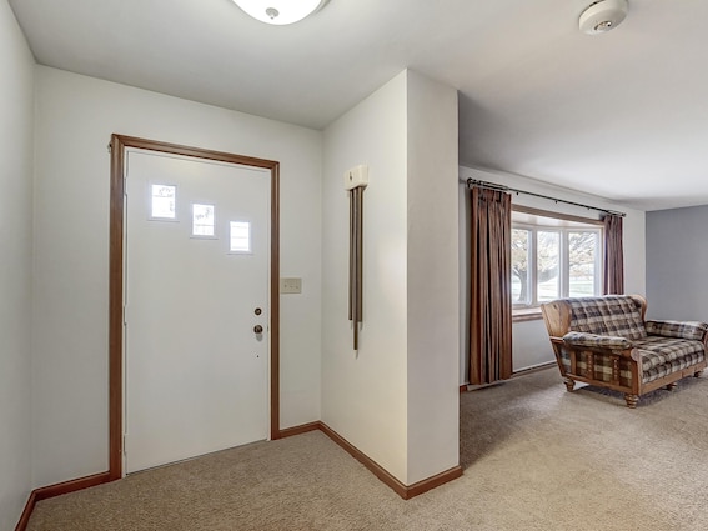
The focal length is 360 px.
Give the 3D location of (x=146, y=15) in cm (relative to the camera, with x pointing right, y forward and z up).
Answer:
(-91, 161, 110)

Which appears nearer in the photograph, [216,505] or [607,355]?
[216,505]

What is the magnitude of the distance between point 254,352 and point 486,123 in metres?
2.43

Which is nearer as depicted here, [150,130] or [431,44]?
[431,44]

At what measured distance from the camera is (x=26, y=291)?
187 centimetres

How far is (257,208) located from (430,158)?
128 cm

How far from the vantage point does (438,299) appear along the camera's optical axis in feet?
7.03

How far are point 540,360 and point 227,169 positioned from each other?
4.28 meters

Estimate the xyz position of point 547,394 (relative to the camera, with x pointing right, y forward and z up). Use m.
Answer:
(1.97, 3.63, -1.31)

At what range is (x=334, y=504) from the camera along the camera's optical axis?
75.9 inches

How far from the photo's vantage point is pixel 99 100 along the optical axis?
2143 millimetres

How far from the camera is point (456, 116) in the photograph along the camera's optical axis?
223 cm

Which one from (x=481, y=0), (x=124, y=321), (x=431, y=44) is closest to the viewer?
(x=481, y=0)

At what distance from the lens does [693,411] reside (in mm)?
3139

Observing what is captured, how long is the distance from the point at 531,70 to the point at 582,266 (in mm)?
4419

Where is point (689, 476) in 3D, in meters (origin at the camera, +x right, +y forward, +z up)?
(2.04, 2.15, -1.28)

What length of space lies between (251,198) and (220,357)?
44.8 inches

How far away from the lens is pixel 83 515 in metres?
1.85

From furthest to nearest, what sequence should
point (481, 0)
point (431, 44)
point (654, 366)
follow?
point (654, 366) → point (431, 44) → point (481, 0)

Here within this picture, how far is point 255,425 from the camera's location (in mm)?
2608

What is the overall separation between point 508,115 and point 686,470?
2569 mm

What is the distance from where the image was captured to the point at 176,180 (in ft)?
7.73
